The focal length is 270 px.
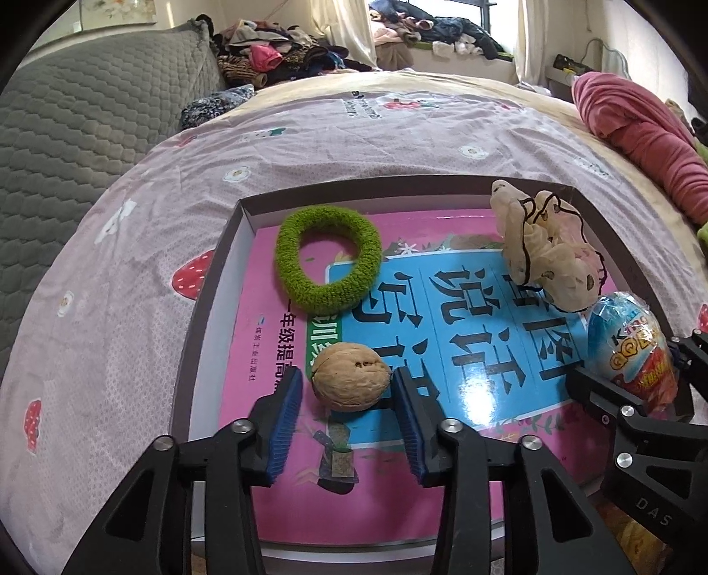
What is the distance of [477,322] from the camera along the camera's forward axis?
0.144m

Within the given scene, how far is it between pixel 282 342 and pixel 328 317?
30mm

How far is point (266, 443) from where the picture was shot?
7.0cm

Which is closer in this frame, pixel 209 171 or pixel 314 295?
pixel 314 295

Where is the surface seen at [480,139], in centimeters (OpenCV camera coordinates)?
(17.1, -21.4, 28.1)

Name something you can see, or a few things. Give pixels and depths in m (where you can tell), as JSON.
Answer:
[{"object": "shallow grey box", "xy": [208, 309], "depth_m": 0.144}, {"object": "fuzzy green hair ring", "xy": [328, 265]}, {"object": "pink strawberry-print bedsheet", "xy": [133, 247], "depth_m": 0.230}, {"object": "tan walnut", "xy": [352, 376], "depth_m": 0.109}]

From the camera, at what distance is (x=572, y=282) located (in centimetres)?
11.4

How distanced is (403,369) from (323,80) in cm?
124.9

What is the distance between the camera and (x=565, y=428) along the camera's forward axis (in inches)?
3.94

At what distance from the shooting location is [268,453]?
6.8cm

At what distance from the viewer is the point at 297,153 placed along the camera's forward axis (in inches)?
11.21

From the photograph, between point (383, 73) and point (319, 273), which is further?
point (383, 73)

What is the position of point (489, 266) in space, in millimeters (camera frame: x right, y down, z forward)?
(94, -24, 166)

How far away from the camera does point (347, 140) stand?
0.968ft

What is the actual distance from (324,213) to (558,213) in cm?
16.3

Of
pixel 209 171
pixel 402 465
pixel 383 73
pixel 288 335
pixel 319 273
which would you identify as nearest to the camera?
pixel 402 465

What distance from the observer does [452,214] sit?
19.9 centimetres

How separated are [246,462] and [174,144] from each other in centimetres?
66.2
